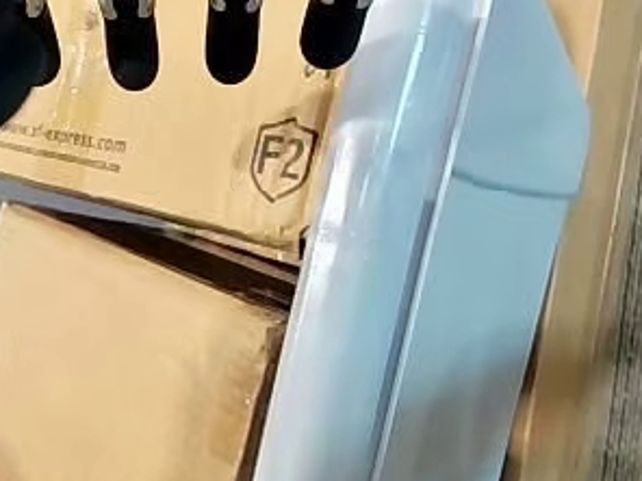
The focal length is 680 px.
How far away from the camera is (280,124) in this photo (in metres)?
0.238

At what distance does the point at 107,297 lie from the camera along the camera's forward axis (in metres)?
0.329

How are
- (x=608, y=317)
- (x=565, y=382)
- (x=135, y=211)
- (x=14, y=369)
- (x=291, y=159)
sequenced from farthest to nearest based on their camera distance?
(x=608, y=317) → (x=565, y=382) → (x=14, y=369) → (x=135, y=211) → (x=291, y=159)

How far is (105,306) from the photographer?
33.0 centimetres

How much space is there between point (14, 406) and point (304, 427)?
250mm

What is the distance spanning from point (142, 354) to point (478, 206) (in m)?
0.163

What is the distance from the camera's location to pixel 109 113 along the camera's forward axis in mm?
291

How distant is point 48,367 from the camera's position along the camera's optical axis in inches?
13.75

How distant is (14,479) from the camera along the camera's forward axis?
0.358 m

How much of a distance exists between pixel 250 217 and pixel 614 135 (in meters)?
0.369

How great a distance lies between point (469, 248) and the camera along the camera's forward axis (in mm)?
311

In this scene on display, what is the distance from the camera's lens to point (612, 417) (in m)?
0.628

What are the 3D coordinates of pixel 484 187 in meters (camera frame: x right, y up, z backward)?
(0.068, 0.023, -0.308)

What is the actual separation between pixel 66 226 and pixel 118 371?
87 millimetres

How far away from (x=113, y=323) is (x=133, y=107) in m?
0.109

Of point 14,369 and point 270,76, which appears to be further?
point 14,369

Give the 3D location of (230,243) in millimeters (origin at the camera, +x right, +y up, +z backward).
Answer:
(-34, -1, -254)

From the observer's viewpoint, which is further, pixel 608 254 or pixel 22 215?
pixel 608 254

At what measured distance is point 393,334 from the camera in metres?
0.186

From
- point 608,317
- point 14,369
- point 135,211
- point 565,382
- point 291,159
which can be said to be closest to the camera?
point 291,159

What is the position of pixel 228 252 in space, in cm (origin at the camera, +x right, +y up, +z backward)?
(-3.6, -0.5, -26.4)

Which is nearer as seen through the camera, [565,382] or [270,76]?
[270,76]
